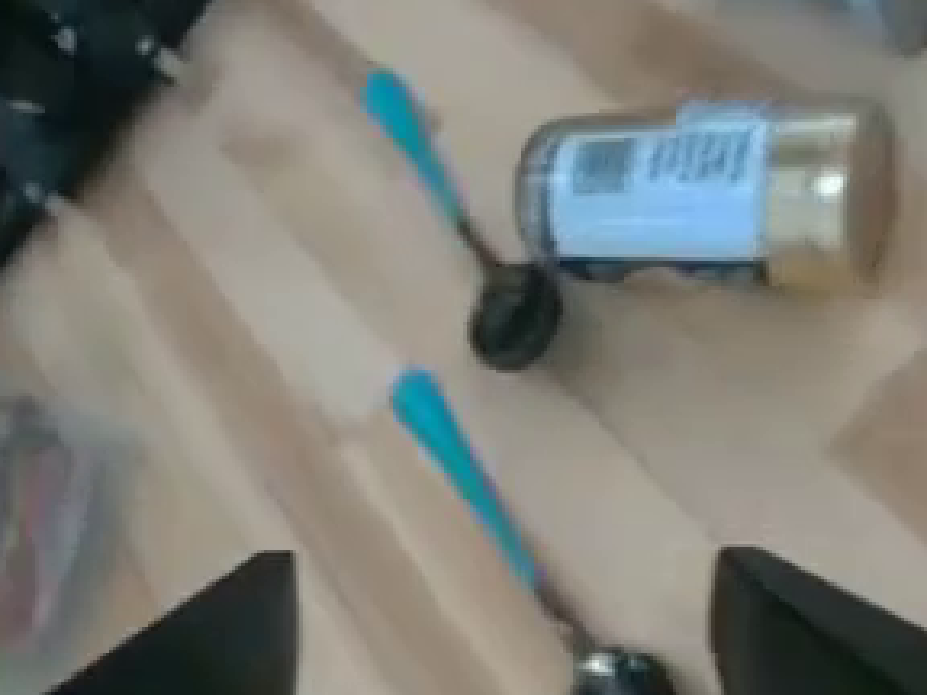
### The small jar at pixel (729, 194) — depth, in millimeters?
Looks like 309 mm.

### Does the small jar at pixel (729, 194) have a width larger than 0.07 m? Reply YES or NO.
NO

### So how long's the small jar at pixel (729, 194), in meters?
Looks like 0.117 m.

